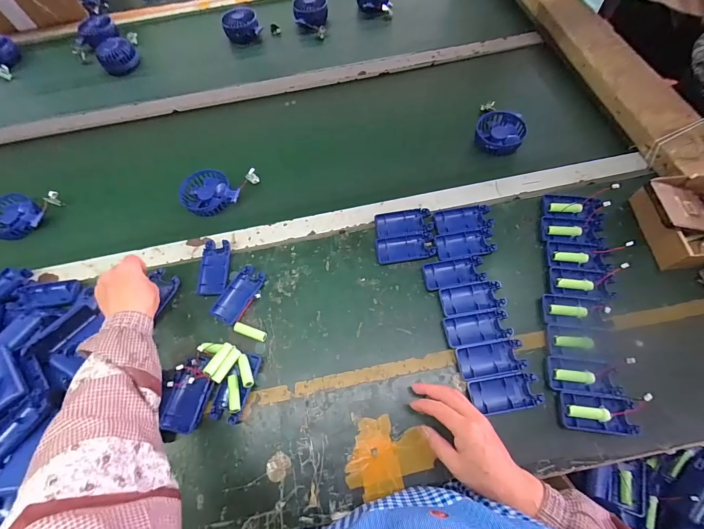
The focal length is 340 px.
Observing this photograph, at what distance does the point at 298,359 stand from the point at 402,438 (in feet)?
0.587

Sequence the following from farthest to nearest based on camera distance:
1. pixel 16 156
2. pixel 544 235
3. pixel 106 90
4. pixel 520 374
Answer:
pixel 106 90 → pixel 16 156 → pixel 544 235 → pixel 520 374

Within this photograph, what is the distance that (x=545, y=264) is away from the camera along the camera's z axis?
52.7 centimetres

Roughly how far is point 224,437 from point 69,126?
0.763 m

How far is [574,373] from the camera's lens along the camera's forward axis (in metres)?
0.442

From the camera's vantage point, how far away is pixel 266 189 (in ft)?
2.089

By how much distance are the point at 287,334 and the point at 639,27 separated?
5.423ft

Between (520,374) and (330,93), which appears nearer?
(520,374)

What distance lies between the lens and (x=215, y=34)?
85.4 cm

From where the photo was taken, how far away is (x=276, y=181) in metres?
0.651

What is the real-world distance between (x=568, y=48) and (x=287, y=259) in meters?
0.737

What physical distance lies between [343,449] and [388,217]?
35.6 cm

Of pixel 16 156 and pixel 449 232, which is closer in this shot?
pixel 449 232

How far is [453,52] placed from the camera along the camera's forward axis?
2.496 feet

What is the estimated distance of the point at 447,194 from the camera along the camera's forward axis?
610 mm

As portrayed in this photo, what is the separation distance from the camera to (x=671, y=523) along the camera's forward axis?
516 millimetres

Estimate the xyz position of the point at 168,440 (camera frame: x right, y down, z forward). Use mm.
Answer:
(-252, 242, 462)

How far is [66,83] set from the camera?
836mm

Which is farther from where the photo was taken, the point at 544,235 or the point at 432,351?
the point at 544,235

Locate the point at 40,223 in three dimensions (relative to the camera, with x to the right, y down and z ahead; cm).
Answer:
(-57.6, -7.6, 62.2)

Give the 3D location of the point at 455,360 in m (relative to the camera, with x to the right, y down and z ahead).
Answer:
(0.147, 0.137, 0.479)

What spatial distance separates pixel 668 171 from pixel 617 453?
451mm

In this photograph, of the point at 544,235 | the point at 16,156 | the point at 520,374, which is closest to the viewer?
the point at 520,374
